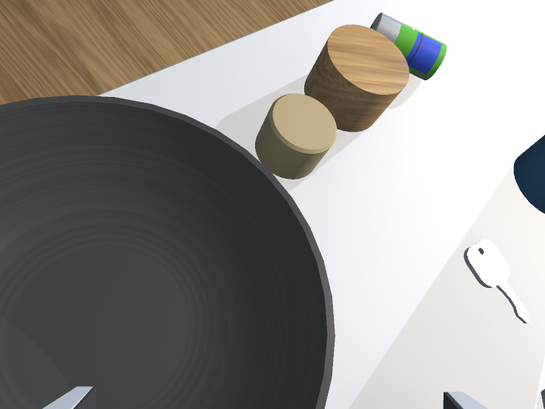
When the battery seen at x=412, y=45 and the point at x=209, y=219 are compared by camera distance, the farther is the battery seen at x=412, y=45.
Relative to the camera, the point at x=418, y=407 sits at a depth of 7 inches.
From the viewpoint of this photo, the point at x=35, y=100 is 6 inches away.
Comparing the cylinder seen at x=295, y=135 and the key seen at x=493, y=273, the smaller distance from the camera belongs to the cylinder.
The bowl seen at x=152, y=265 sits 7 inches from the camera.
